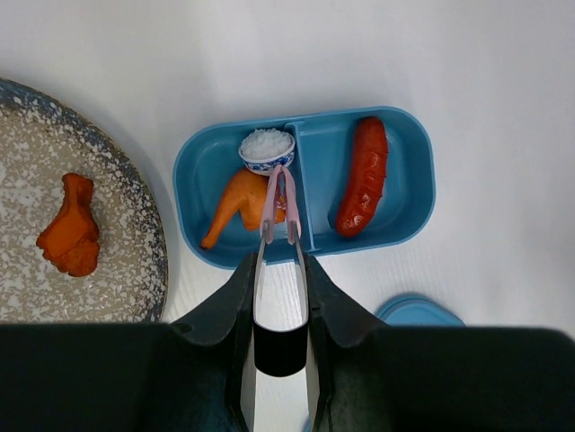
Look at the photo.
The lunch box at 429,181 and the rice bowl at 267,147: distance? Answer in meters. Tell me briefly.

Estimated: 0.125 meters.

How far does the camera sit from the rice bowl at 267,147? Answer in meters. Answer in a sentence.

It's about 0.250 meters away.

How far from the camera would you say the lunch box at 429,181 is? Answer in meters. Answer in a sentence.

The depth is 0.265 meters.

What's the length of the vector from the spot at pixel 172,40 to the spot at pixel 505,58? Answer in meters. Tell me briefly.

Looks like 0.282 meters.

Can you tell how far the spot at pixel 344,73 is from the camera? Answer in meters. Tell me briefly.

About 0.287 meters from the camera.

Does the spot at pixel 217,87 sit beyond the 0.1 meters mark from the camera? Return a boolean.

true

